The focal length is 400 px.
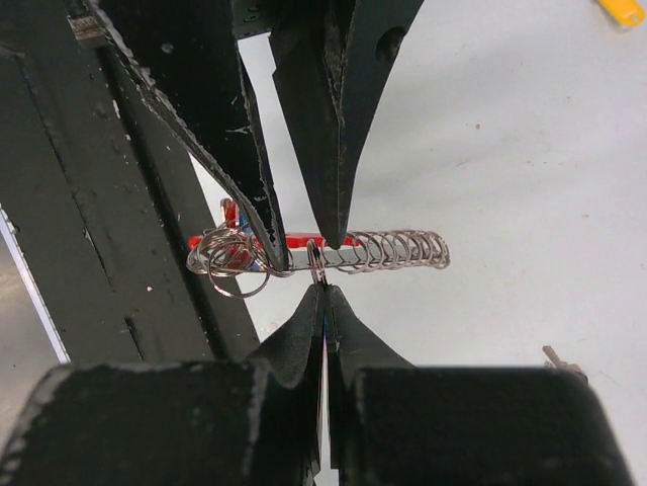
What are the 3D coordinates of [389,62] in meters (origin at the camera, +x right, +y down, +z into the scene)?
(0.016, -0.046, 0.099)

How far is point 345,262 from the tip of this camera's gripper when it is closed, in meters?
0.026

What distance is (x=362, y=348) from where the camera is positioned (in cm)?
8.5

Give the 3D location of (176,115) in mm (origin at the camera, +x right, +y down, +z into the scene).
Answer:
(-32, -27, 83)

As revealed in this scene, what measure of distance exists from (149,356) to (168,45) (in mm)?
335

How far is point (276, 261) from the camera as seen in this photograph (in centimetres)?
14.5

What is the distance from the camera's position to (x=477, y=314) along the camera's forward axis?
36.7cm

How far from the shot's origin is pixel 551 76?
0.348 m

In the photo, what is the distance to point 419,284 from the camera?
0.360 metres

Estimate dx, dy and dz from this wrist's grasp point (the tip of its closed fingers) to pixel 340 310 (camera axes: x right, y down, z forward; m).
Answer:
(0.005, 0.001, -0.038)

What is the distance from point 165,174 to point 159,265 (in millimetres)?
79

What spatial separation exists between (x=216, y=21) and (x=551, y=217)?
37.0 centimetres

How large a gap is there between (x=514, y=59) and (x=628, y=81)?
11.0 centimetres

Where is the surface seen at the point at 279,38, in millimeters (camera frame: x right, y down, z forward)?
(-16, -68, 130)

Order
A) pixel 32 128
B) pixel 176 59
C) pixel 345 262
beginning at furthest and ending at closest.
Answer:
pixel 32 128 → pixel 345 262 → pixel 176 59

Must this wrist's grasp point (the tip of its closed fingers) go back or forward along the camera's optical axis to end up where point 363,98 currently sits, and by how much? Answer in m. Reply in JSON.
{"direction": "back", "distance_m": 0.045}

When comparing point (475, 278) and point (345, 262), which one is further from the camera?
point (475, 278)

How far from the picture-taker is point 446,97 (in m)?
0.343

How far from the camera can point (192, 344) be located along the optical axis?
0.350m

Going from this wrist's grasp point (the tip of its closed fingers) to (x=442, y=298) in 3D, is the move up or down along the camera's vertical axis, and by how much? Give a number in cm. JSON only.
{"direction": "down", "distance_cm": 3.2}

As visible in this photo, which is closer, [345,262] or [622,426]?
[345,262]

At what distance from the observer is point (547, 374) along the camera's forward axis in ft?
0.111

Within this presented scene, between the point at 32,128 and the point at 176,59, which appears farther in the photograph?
the point at 32,128

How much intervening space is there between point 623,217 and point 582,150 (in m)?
0.076

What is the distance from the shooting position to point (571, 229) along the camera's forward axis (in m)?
0.365

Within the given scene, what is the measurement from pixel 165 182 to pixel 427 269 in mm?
243

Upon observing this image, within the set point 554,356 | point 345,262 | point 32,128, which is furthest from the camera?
point 554,356
